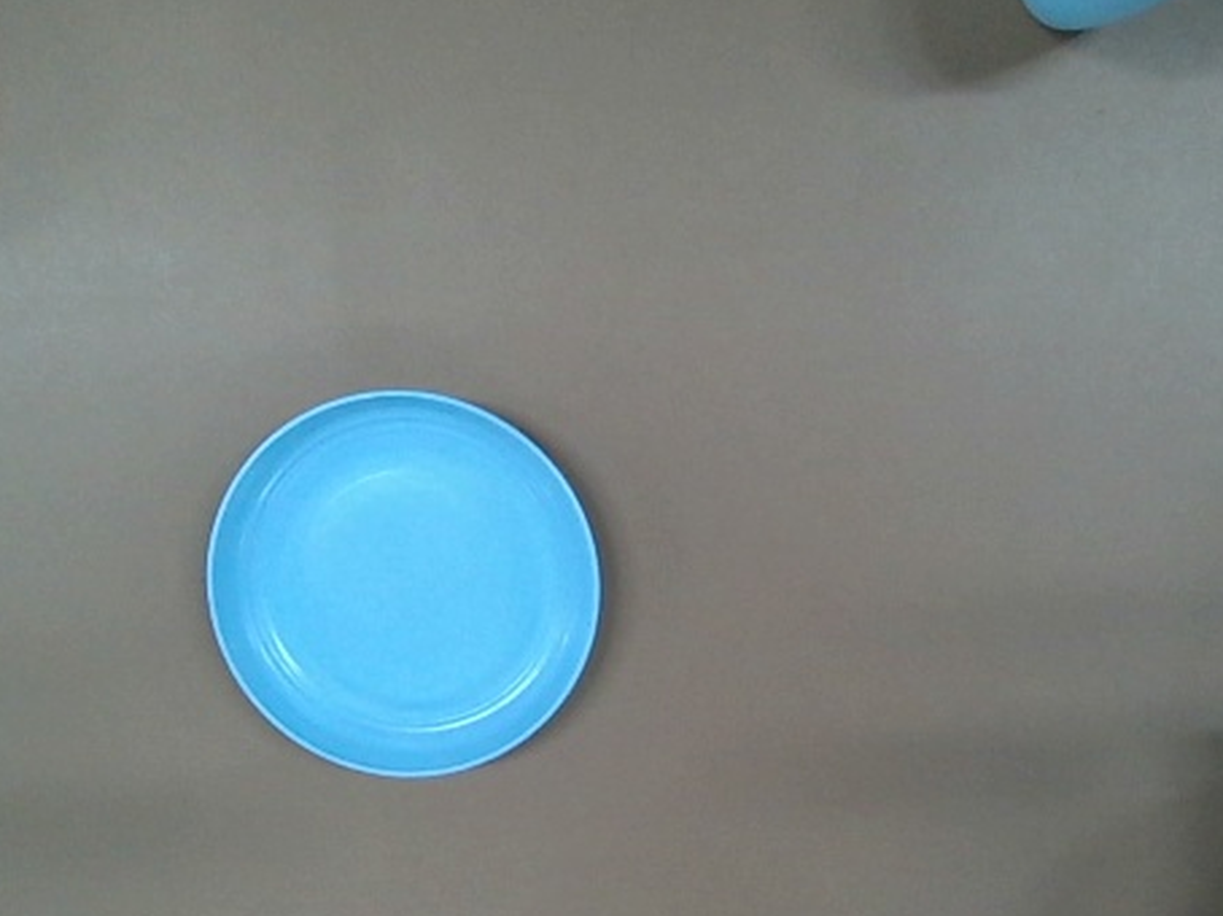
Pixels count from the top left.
- the blue plate seen at (402, 553) physical width: 20.0 centimetres
- lens-to-blue plate seen at (402, 553) distance: 54.4 centimetres
